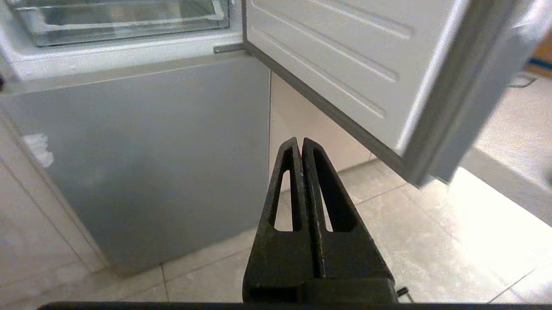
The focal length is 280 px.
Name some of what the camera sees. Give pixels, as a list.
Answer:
- tiled floor (431, 240)

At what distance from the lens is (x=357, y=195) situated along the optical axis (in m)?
1.426
